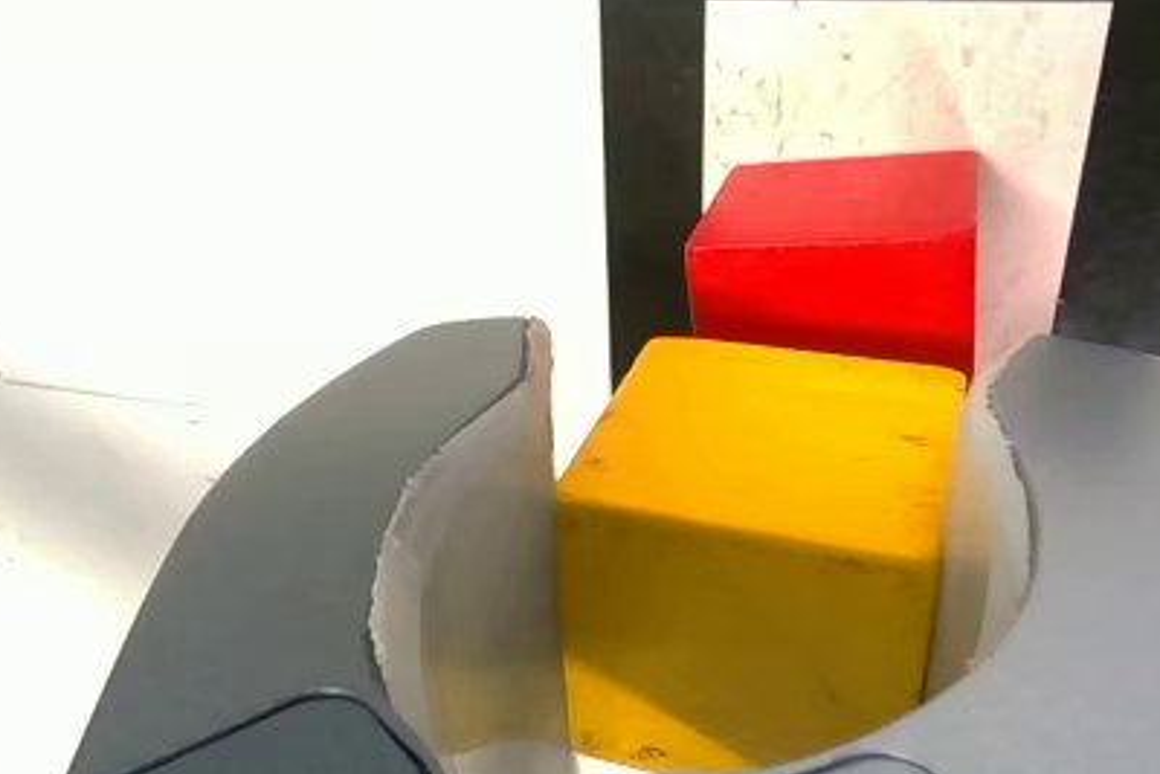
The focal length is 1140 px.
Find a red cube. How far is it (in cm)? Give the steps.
Pixel: (845, 256)
Endpoints: (685, 262), (975, 262)
Apparent size = 975 − 685 = 290 px
Actual size ≈ 4.0 cm
Depth = focal length × actual size / apparent size = 1140 × 4.0 / 290 = 15.7 cm
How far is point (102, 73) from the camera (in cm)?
22.9
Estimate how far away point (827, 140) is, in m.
0.190
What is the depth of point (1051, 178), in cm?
18.1
